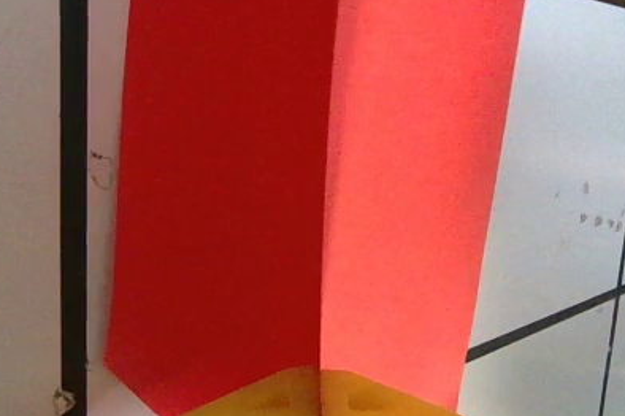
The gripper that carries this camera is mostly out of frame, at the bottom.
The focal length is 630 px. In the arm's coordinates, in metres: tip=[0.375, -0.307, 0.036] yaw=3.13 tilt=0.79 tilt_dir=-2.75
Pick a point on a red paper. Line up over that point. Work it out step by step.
Red paper: pixel (227, 172)
Spot straight below the gripper: (217, 345)
Gap right in the picture ~ -0.006 m
Gap up in the picture ~ 0.034 m
Picture right, in the arm's axes = (cos(yaw), sin(yaw)) = (cos(3.13), sin(3.13)) = (-1.000, 0.012)
Picture up, in the arm's axes = (-sin(yaw), cos(yaw)) = (-0.012, -1.000)
Move = gap right * picture right + gap up * picture up = -0.006 * (-1.000, 0.012) + 0.034 * (-0.012, -1.000) = (0.006, -0.034) m
New position = tip + move = (0.375, -0.307) + (0.006, -0.034) = (0.381, -0.341) m
Distance to move = sqrt(0.006**2 + (-0.034)**2) = 0.035 m
Lined up before moving (within 0.02 m)? 0.035 >= 0.02, so no
